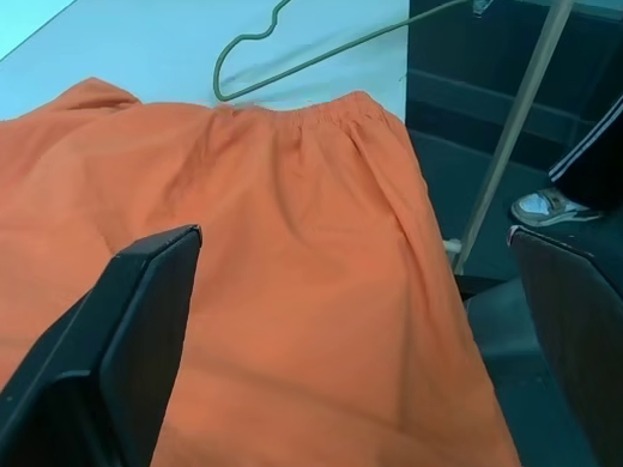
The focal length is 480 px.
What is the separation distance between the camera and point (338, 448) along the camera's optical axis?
211mm

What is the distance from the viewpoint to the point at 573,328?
3.29 inches

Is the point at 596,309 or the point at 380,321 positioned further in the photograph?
the point at 380,321

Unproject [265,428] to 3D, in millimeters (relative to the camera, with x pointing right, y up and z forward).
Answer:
(-21, -87, 213)

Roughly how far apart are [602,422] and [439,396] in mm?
178

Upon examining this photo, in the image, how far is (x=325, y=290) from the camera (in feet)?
0.86

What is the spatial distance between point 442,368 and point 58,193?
9.33 inches

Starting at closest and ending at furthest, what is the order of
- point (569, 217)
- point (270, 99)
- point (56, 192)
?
point (56, 192), point (270, 99), point (569, 217)

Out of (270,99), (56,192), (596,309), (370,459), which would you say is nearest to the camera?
(596,309)

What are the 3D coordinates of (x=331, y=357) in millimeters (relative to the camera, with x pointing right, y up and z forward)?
(10, -62, 239)

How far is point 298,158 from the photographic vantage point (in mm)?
316

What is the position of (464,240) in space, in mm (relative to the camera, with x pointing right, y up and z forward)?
(328, -14, 1016)

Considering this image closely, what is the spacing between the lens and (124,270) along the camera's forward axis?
7.8 cm

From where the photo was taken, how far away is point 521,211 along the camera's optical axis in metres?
1.20

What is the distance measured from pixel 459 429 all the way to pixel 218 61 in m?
0.35

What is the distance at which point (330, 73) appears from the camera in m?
0.42

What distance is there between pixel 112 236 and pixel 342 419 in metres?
0.16

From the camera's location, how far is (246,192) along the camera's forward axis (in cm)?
28.5

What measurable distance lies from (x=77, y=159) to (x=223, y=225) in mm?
97

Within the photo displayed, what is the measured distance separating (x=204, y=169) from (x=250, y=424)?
0.16 meters

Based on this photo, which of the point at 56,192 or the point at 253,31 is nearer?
the point at 56,192

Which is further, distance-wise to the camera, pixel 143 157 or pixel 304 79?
pixel 304 79

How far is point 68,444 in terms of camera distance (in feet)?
0.21
